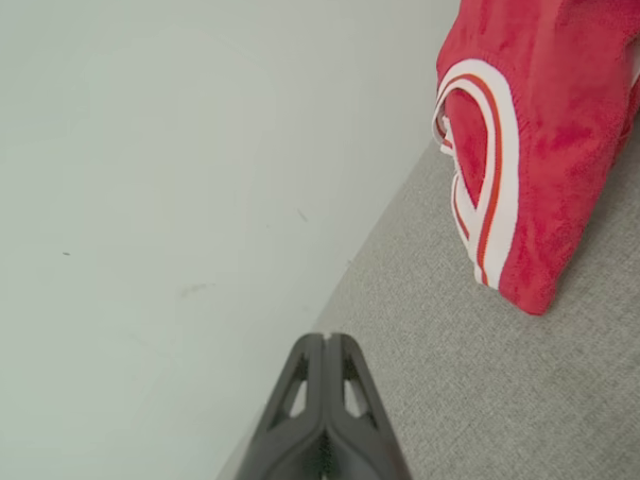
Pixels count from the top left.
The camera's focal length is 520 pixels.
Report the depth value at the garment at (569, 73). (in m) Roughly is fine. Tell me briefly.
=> I'd estimate 0.16 metres.
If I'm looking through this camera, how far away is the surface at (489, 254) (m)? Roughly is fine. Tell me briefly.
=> Looks like 0.20 metres.
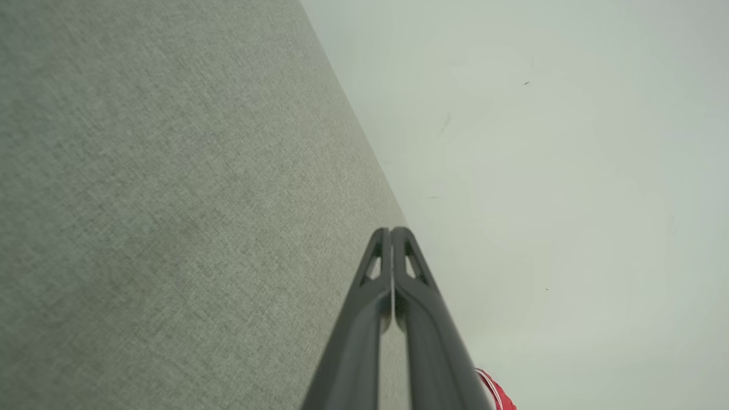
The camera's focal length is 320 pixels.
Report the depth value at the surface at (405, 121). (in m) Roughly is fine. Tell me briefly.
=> I'd estimate 0.50 metres.
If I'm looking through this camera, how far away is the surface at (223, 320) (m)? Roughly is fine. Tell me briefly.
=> Looks like 0.15 metres.
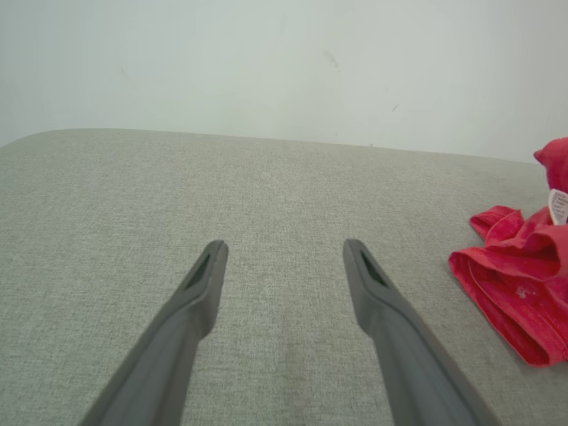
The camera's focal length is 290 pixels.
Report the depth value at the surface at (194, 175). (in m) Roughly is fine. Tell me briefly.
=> I'd estimate 0.29 metres.
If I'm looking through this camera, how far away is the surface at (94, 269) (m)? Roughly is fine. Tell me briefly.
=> Looks like 0.19 metres.
